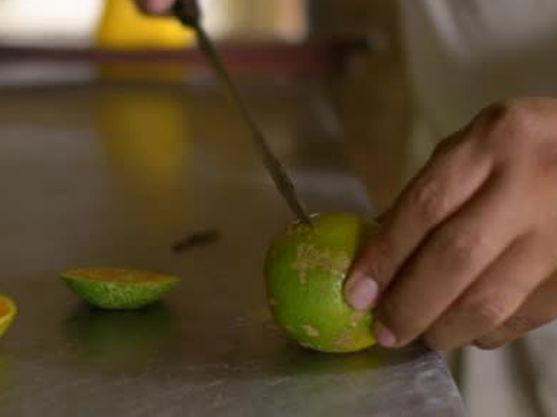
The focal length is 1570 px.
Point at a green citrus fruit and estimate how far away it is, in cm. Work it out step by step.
Location: (318, 283)
Edges: (312, 217), (325, 351)
Span in pixels = sqrt((325 - 312)^2 + (351 - 217)^2) = 135 px
Real span: about 5.7 cm
Depth = focal length * real span / span in pixels = 1570 * 5.7 / 135 = 66.3 cm
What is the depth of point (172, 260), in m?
0.806
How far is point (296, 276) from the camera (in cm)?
66.8
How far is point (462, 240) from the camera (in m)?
0.620
